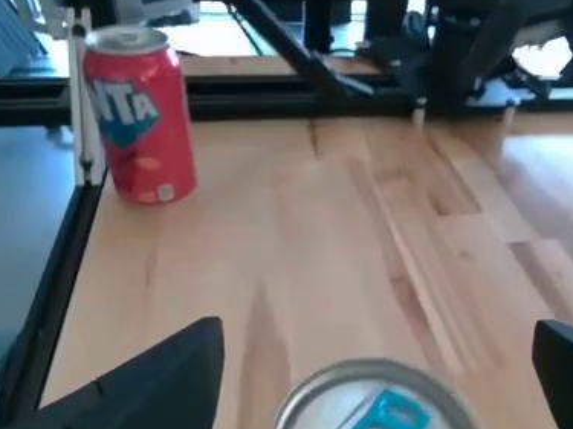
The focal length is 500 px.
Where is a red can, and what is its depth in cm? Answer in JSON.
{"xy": [132, 69], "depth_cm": 32.7}
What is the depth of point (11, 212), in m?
0.40
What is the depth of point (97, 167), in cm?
41.7
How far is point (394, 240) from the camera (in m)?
0.39
